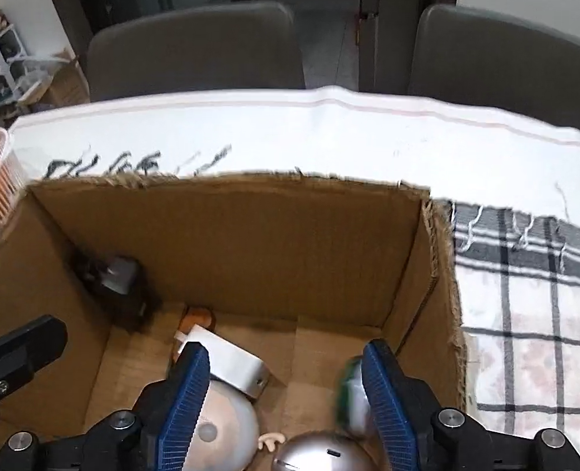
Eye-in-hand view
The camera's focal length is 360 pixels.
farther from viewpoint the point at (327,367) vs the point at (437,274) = The point at (327,367).
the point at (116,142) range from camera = 45 cm.
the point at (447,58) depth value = 43 cm.
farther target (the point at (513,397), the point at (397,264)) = The point at (513,397).
